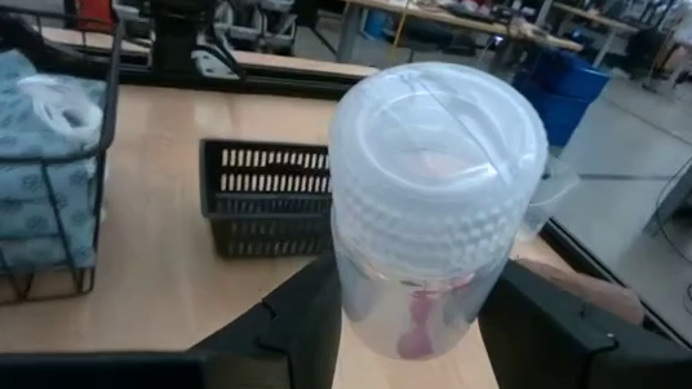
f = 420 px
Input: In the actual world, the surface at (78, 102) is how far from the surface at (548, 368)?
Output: ~30.1 centimeters
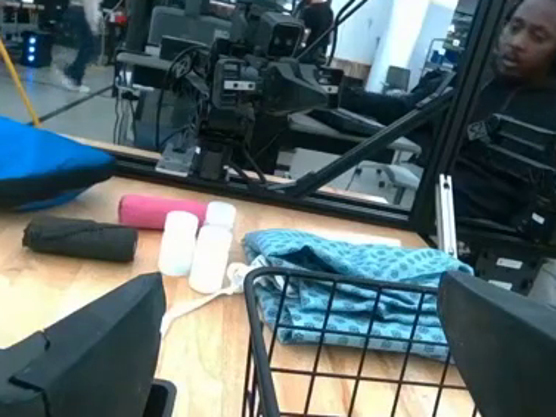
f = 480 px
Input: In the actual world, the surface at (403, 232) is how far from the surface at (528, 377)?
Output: ~73.1 centimeters
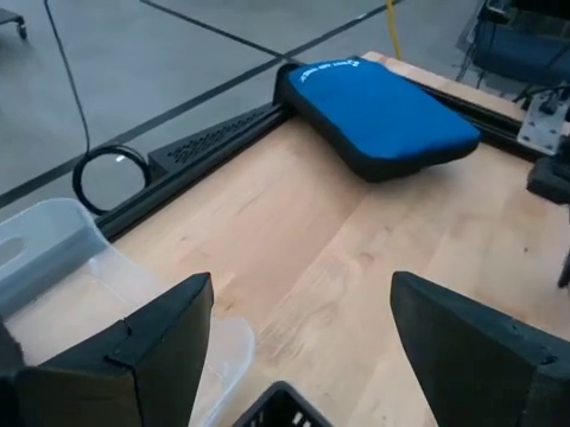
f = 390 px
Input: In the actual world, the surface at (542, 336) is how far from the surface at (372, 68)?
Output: ~53.5 centimeters
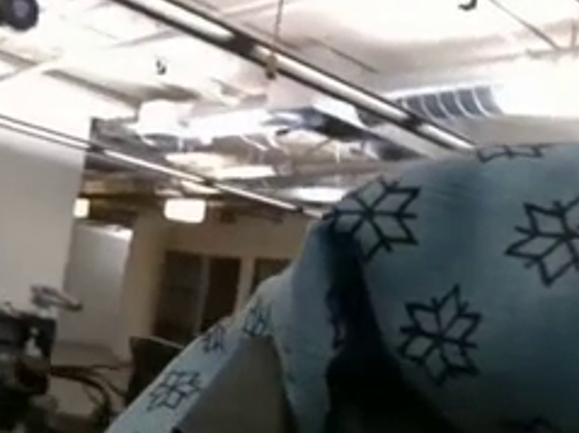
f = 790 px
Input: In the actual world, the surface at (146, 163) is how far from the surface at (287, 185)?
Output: ~88.3 centimeters
